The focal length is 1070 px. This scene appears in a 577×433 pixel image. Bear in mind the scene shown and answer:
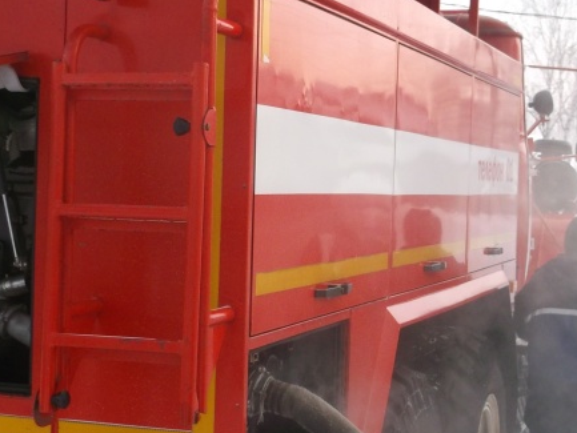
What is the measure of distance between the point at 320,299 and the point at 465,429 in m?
1.99

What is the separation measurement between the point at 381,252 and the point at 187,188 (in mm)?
1271

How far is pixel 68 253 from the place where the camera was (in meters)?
2.79

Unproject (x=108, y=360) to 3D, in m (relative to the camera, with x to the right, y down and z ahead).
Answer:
(-0.47, 0.38, 2.83)

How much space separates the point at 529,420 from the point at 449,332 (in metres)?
0.80

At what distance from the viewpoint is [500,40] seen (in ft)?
21.9

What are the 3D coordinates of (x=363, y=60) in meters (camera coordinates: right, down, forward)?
(0.25, -0.53, 3.60)

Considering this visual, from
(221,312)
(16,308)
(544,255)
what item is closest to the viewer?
(221,312)

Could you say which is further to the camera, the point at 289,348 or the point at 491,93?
the point at 491,93

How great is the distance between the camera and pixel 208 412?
2.78 metres

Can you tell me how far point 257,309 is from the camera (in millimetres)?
2838

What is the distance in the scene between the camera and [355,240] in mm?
3558

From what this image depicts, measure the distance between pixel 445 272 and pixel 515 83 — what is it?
197cm

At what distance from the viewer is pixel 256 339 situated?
283 cm

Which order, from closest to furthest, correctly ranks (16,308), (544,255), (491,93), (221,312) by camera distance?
1. (221,312)
2. (16,308)
3. (491,93)
4. (544,255)

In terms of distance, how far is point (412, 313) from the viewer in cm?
404

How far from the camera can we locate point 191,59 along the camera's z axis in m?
2.79

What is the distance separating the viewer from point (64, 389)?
9.19 feet

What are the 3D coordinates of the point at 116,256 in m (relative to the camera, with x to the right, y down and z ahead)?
(-0.45, 0.10, 2.79)

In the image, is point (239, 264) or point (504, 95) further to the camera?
point (504, 95)

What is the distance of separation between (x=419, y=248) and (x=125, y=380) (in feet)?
5.87

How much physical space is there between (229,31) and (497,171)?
3313 millimetres

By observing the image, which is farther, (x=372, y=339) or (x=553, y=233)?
(x=553, y=233)
